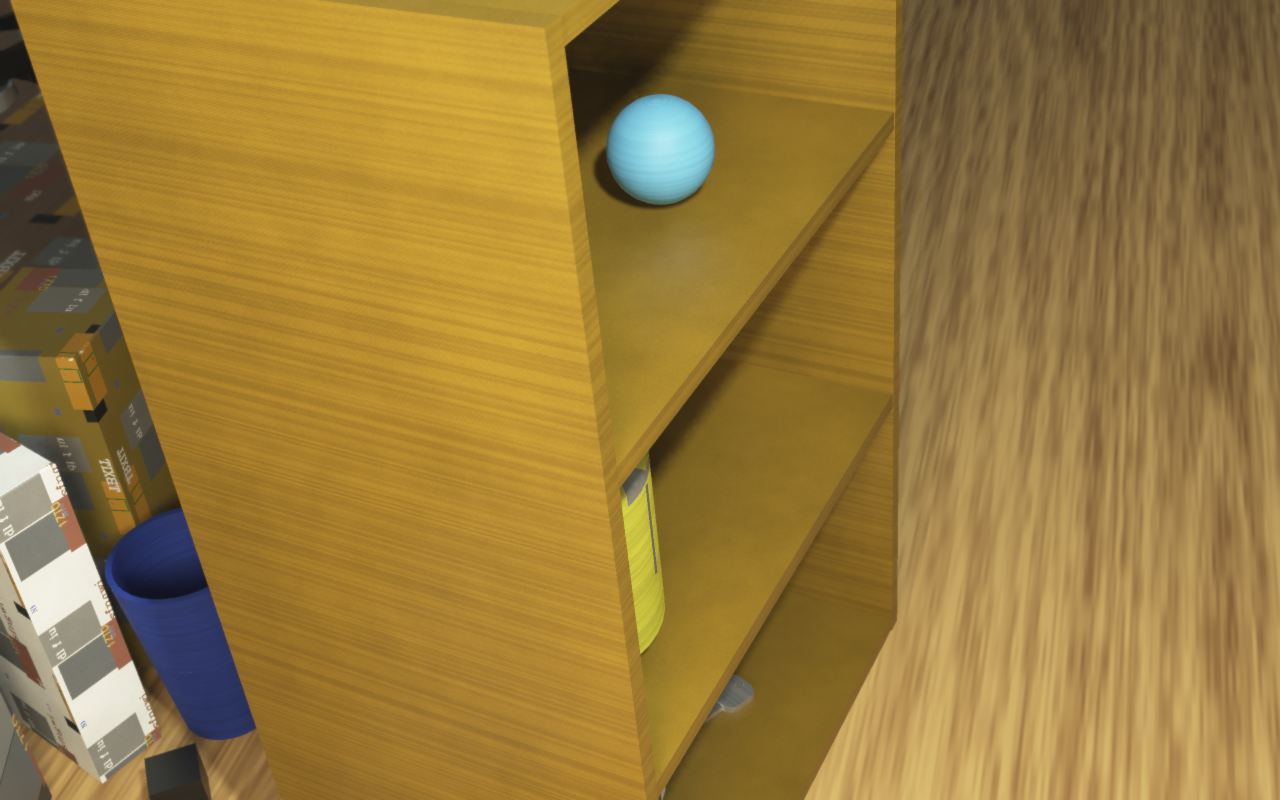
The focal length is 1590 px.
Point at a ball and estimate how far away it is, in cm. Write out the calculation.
Position in the image: (660, 149)
Opposite edges: (622, 111), (698, 187)
Span in the image = √((698 − 622)² + (187 − 111)²) = 107 px
Actual span ≈ 3.9 cm
Distance from the camera = focal length × actual span ÷ span in the image = 1590 × 3.9 ÷ 107 = 58.0 cm
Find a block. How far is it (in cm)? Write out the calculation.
Position in the image: (177, 775)
Opposite edges: (147, 779), (205, 771)
Span in the image = √((205 − 147)² + (779 − 771)²) = 59 px
Actual span ≈ 2.7 cm
Distance from the camera = focal length × actual span ÷ span in the image = 1590 × 2.7 ÷ 59 = 72.8 cm
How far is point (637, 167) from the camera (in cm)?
56.5
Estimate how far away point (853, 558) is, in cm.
78.4
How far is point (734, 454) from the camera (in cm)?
69.0
